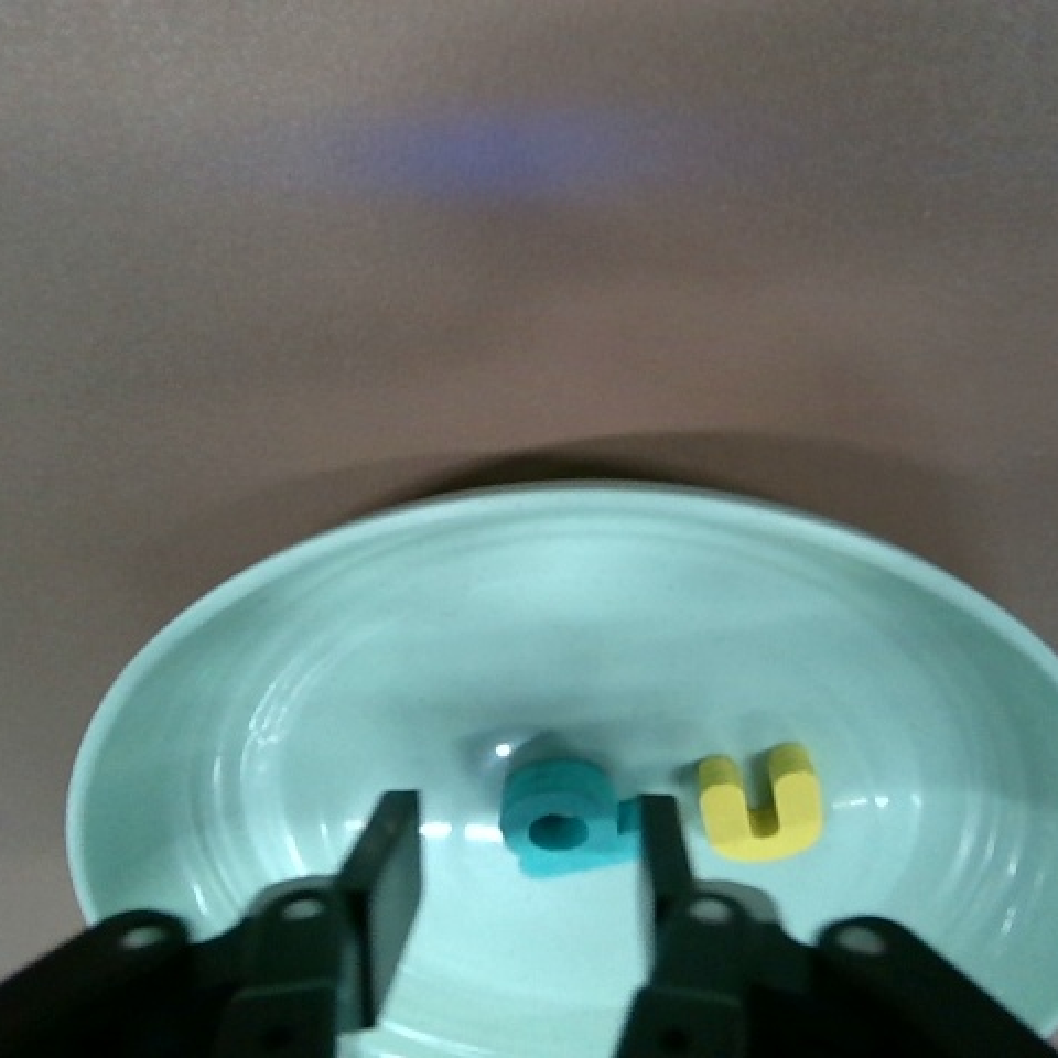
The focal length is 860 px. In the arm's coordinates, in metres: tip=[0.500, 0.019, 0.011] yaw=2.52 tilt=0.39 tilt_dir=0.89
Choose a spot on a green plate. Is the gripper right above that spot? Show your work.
Green plate: pixel (276, 662)
Where the gripper would land: (534, 829)
Error right in the image ≈ -0.045 m
Error up in the image ≈ 0.037 m
Image right, in the arm's axes = (cos(yaw), sin(yaw)) = (cos(2.52), sin(2.52)) = (-0.813, 0.582)
Image up, in the arm's axes = (-sin(yaw), cos(yaw)) = (-0.582, -0.813)
Move = error right × image right + error up × image up = -0.045 × (-0.813, 0.582) + 0.037 × (-0.582, -0.813) = (0.015, -0.056) m
Goal = tip + move = (0.500, 0.019) + (0.015, -0.056) = (0.515, -0.037) m
Length of the move = √(0.015² + (-0.056)²) = 0.058 m
Lined up (within 0.02 m)? 0.058 ≥ 0.02, so no
